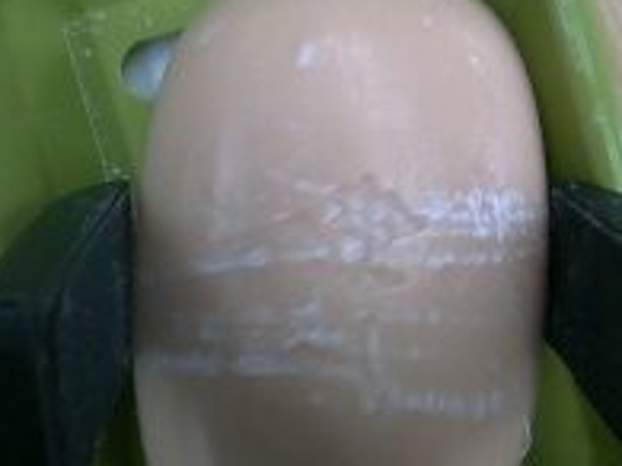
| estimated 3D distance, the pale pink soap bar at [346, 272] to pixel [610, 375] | 3.3 cm |
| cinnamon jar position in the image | cinnamon jar not visible |
